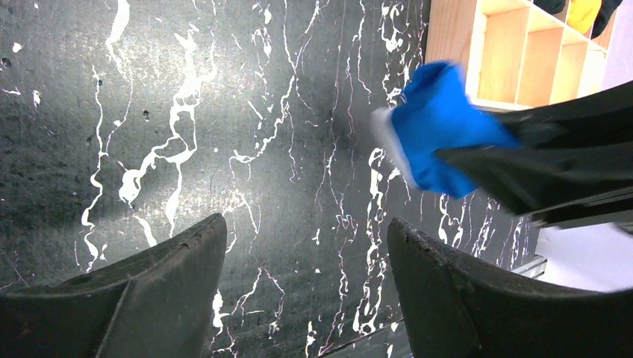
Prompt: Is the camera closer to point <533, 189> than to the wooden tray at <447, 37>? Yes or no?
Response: Yes

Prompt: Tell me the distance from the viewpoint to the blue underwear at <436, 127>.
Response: About 216 mm

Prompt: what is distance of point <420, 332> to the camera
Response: About 104 mm

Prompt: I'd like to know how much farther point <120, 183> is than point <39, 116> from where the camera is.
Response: About 28 mm

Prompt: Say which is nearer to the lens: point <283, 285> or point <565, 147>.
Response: Point <565, 147>

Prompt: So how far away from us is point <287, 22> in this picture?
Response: About 238 mm

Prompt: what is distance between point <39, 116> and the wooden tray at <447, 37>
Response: About 334 mm

